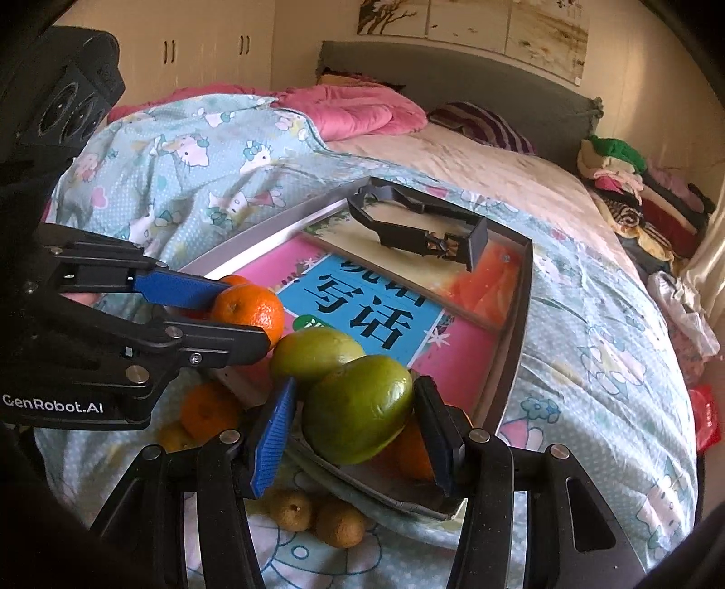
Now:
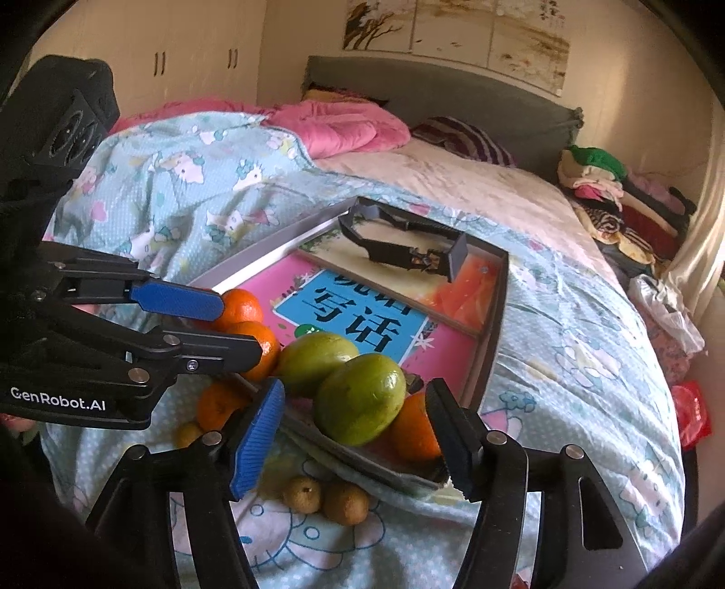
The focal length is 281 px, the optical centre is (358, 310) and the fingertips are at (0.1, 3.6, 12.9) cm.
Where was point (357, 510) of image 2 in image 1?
[351, 533]
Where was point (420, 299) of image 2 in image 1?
[435, 289]
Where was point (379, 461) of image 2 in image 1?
[377, 483]
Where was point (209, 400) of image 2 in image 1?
[193, 401]
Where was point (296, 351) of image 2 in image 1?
[288, 349]
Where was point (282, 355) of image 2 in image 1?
[276, 351]
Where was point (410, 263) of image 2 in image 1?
[425, 248]
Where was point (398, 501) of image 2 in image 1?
[398, 527]
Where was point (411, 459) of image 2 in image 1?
[414, 476]
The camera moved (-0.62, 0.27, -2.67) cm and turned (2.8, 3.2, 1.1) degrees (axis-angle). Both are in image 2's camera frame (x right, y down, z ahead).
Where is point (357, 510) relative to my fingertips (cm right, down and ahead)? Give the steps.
In image 1: (351, 533)
Lens distortion: too large to triangulate
Estimated depth ~ 12.1 cm
Right of the camera ~ 0.0 cm
Down from the camera ~ 10.6 cm
From the fingertips = (right, down, depth) - fingertips = (0.0, 10.6, 12.1) - (0.1, 3.6, 12.9) = (-0.1, 7.0, -0.8) cm
Between the fingers? no
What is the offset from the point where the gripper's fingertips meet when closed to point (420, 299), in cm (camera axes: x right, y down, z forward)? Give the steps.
In image 1: (435, 289)
Lens distortion: small
Corrected for the turn = (435, 289) rotated by (-2.8, -3.2, -1.1) degrees = (418, 302)
Disparity in y = 302 - 299 = 3 px, too small to triangulate
Estimated depth ~ 25.1 cm
Right of the camera ~ 5.7 cm
Down from the camera ~ -1.0 cm
From the fingertips = (right, down, depth) - fingertips = (5.7, -1.0, 25.1) - (0.1, 3.6, 12.9) = (5.6, -4.6, 12.2) cm
Between the fingers? no
